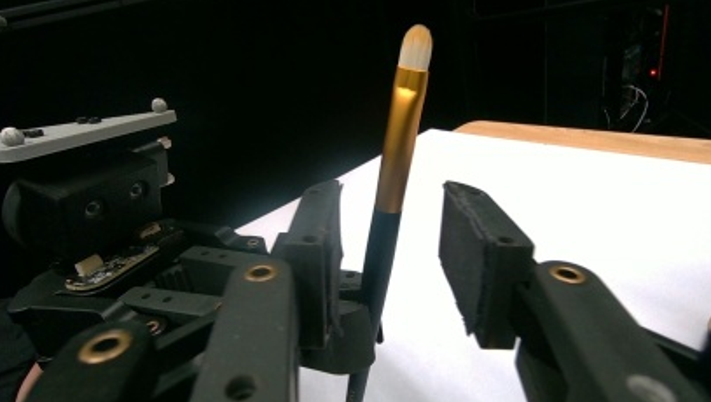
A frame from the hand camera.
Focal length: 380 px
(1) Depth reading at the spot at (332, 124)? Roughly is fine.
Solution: About 122cm.
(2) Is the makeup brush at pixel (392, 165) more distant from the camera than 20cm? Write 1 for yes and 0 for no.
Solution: 0
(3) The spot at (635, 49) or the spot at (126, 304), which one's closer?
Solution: The spot at (126, 304).
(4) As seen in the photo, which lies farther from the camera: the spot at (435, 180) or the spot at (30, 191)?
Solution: The spot at (435, 180).
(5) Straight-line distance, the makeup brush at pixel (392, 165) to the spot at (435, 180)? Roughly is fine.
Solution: About 37cm.
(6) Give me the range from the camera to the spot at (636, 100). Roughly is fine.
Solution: About 162cm.
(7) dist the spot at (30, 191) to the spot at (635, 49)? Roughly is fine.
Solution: About 207cm.
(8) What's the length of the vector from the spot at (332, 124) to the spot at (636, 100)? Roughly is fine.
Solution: About 136cm.
